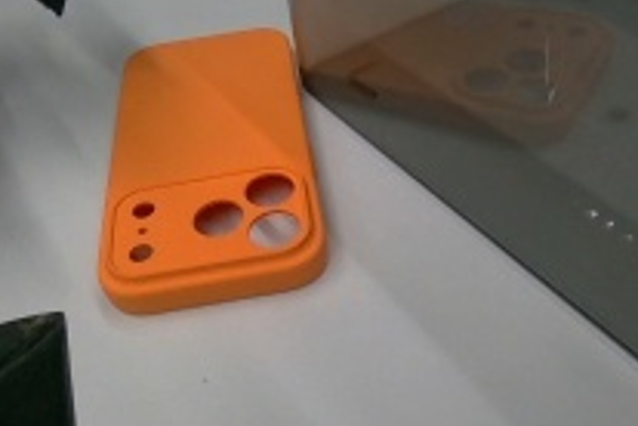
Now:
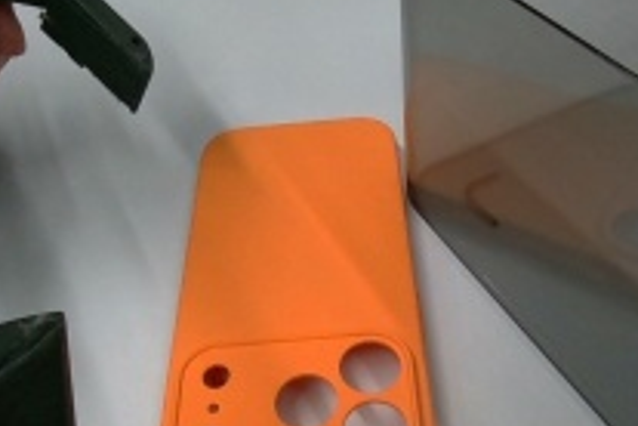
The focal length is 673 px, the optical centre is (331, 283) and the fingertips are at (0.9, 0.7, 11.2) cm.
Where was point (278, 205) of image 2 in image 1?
[189, 90]
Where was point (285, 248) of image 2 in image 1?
[196, 120]
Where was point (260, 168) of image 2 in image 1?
[172, 68]
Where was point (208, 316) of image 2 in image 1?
[134, 170]
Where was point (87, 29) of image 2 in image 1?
out of view
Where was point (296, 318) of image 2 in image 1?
[206, 164]
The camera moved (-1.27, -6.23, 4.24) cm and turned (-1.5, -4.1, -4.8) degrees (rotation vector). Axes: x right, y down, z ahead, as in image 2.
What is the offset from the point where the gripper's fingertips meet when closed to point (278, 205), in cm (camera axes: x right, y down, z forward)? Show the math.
Same point in image 1: (189, 90)
Lens distortion: small
Without the rotation = (189, 90) rotated by (1.5, 4.1, 4.8) degrees = (255, 64)
Shift in y = 64 - 205 = -141 px
Pixels from centre = 64 - 283 = -219 px
Depth = (focal length * move down - pixels from centre * move ahead) / shift = (673 * (-6.23) - (-219) * 4.24) / (-141) = (-4192.79 - (-928.56)) / (-141) = -3264.23 / (-141) = 23.2 cm
Right of the camera = (x - centre x) * depth / focal length = (278 - 331) * 23.2 / 673 = -1.8 cm
Down from the camera = (y - centre y) * depth / focal length = (205 - 283) * 23.2 / 673 = -2.7 cm
From the fingertips = (right, down, depth) - fingertips = (-1.8, -2.7, 23.2) - (0.9, 0.7, 11.2) = (-2.7, -3.4, 12.0) cm
Is that point where the fingertips would close? no
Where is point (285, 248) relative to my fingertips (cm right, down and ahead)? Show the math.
Same point in image 1: (196, 120)
Lens distortion: small
Without the rotation = (196, 120) rotated by (1.5, 4.1, 4.8) degrees = (259, 94)
Shift in y = 94 - 248 = -154 px
Pixels from centre = 94 - 283 = -189 px
Depth = (focal length * move down - pixels from centre * move ahead) / shift = (673 * (-6.23) - (-189) * 4.24) / (-154) = (-4192.79 - (-801.36)) / (-154) = -3391.43 / (-154) = 22.0 cm
Right of the camera = (x - centre x) * depth / focal length = (285 - 331) * 22.0 / 673 = -1.5 cm
Down from the camera = (y - centre y) * depth / focal length = (248 - 283) * 22.0 / 673 = -1.1 cm
From the fingertips = (right, down, depth) - fingertips = (-1.5, -1.1, 22.0) - (0.9, 0.7, 11.2) = (-2.4, -1.8, 10.8) cm
Is that point where the fingertips would close? no
